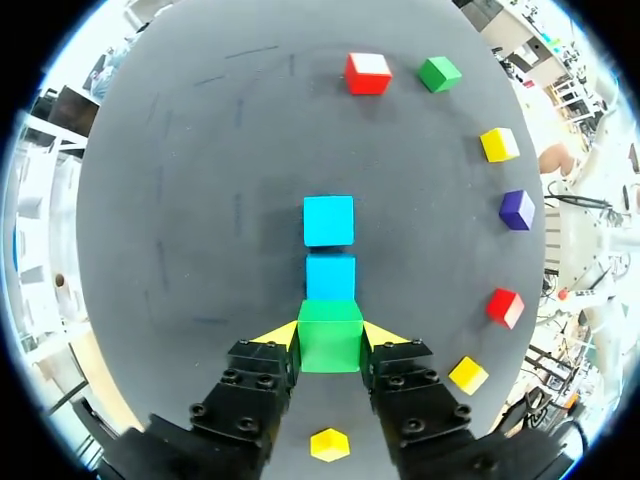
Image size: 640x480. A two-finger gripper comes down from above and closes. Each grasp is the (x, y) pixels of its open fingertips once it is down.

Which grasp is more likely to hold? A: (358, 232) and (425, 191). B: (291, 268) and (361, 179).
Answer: B

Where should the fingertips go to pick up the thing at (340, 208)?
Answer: [[290, 223], [361, 222]]

